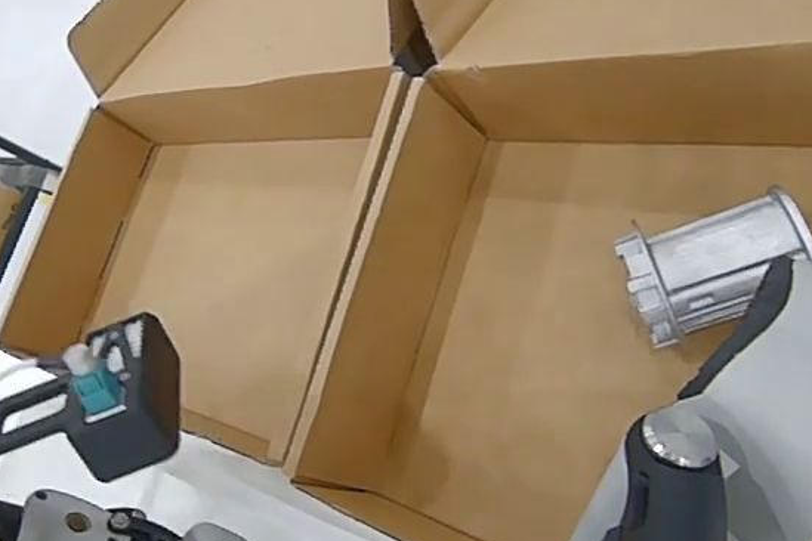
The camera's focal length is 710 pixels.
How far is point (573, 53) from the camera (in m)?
0.31
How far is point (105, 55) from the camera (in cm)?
58.8
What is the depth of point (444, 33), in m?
0.36
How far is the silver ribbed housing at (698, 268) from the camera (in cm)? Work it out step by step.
Actual span ≈ 6.7 cm
Endpoints: (631, 299), (807, 221)
Span in the image = √((807 − 631)² + (299 − 221)²) = 193 px
Depth = focal length × actual span / span in the image = 710 × 6.7 / 193 = 24.6 cm
